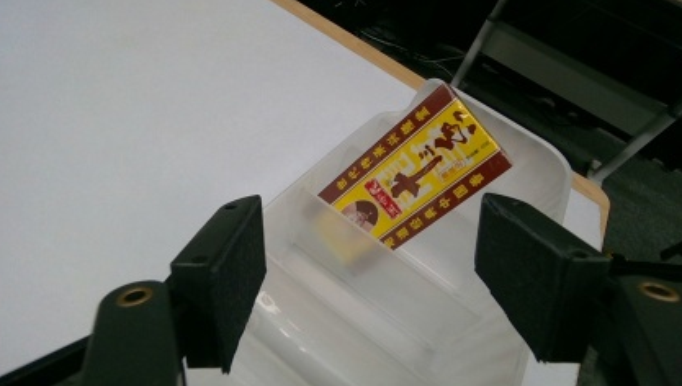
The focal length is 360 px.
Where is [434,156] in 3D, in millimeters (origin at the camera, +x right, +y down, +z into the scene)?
(54, -21, 205)

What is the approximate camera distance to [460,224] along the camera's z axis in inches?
11.65

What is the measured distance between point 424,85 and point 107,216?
0.839 ft

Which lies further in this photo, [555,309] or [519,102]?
[519,102]

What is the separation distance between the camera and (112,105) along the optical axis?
0.300m

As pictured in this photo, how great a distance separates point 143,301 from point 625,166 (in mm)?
2329

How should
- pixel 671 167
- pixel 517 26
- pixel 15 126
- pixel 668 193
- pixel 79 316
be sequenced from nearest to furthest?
pixel 79 316
pixel 15 126
pixel 517 26
pixel 668 193
pixel 671 167

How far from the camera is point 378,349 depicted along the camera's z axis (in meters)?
0.229

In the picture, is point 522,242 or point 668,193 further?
point 668,193

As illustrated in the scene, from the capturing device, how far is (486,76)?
6.585 ft

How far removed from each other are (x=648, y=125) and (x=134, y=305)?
188.5 cm

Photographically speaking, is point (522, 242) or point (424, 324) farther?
point (424, 324)

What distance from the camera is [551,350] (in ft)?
0.232

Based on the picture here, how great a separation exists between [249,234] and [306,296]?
166 mm

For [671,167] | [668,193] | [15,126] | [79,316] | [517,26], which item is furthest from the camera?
[671,167]

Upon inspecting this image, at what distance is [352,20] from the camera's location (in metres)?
1.864

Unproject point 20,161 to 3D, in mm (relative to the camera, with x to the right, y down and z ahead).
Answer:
(-225, -22, 249)

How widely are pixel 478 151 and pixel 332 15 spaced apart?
5.526ft

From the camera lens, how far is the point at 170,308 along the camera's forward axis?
0.061m

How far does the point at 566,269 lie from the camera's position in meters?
0.066

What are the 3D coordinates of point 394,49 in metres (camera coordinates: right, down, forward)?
(0.295, -0.780, 1.931)

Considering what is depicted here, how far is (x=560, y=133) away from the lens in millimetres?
1825

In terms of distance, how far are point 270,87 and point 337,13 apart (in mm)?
1529
